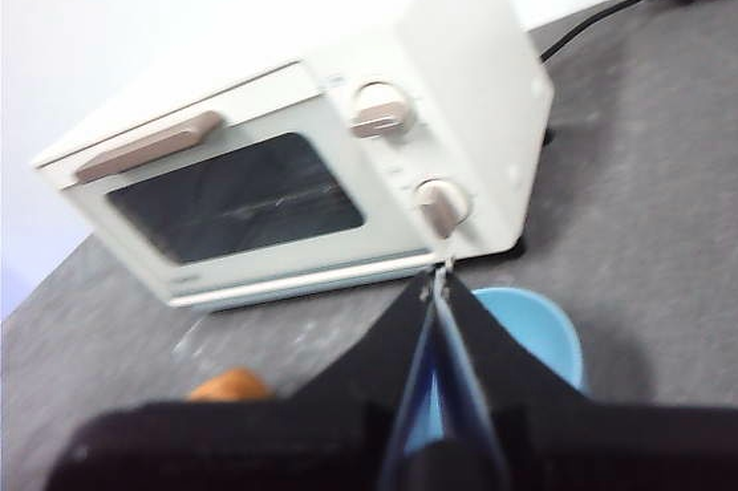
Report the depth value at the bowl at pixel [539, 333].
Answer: 12.4 in.
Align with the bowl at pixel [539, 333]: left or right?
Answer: Right.
